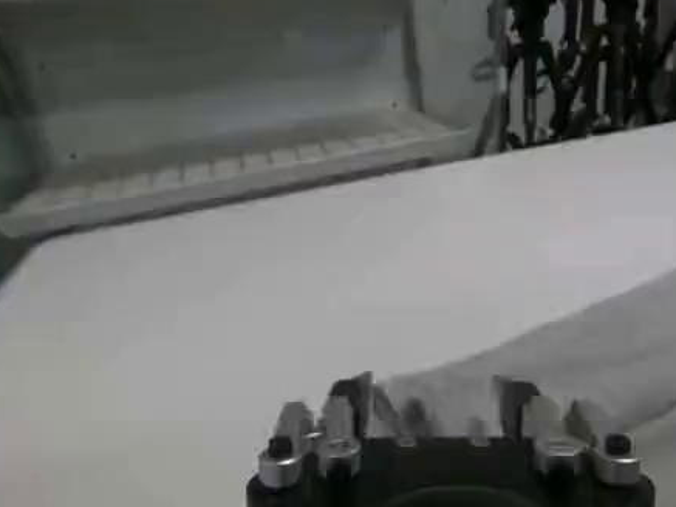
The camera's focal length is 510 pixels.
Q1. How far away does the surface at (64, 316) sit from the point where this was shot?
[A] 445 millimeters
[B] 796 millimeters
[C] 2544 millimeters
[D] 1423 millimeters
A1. A

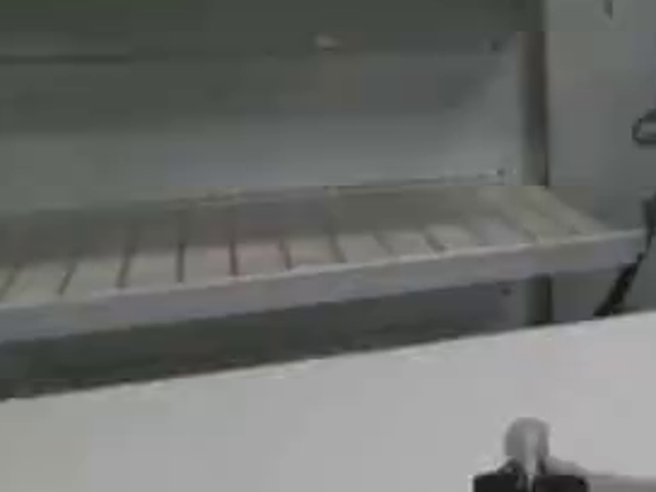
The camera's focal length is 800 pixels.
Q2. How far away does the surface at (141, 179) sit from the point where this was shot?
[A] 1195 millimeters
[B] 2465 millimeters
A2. A

